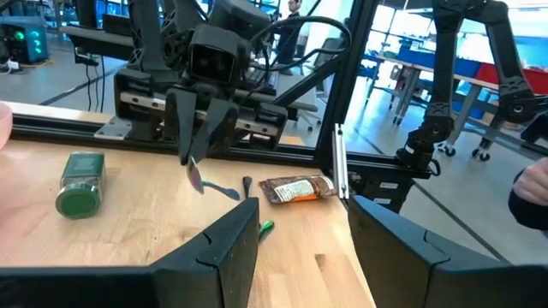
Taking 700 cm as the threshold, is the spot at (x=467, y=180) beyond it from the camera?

no

